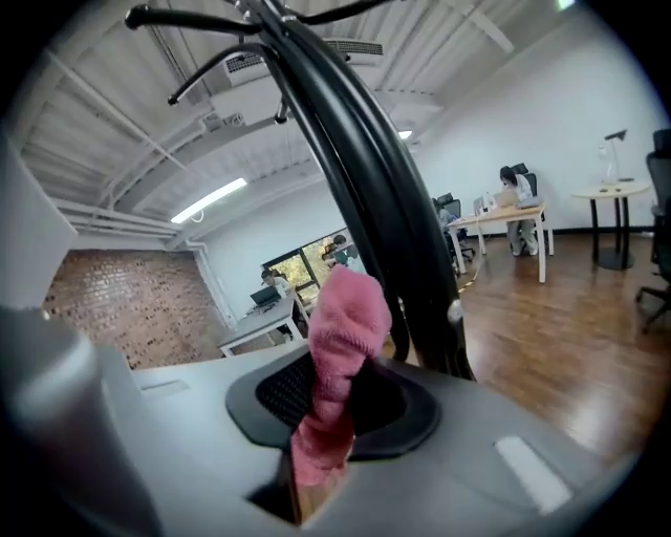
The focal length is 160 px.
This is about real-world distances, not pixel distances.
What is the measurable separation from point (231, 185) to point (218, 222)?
4.054ft

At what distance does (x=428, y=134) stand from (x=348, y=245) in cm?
323.0

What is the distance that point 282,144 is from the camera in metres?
2.182

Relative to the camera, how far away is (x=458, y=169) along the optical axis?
250.3 centimetres

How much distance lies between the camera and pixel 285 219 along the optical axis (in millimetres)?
3419

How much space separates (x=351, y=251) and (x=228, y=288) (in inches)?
114.32

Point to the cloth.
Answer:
(343, 341)

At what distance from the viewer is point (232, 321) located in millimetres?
1441

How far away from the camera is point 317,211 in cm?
358.7

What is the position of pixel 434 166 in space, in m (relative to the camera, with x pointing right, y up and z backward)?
(2.256, 2.252, -2.959)

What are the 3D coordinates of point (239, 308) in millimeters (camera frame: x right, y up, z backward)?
(-2210, -1021, -3231)

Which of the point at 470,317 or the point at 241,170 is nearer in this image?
the point at 470,317

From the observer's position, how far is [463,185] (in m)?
2.586

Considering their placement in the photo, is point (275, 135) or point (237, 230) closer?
point (275, 135)

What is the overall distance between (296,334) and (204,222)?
2630 mm

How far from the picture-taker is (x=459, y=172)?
2.519 metres

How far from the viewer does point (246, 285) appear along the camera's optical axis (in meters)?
3.274

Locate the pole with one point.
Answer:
[387,211]

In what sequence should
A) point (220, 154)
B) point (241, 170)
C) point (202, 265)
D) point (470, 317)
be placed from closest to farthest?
1. point (470, 317)
2. point (220, 154)
3. point (241, 170)
4. point (202, 265)
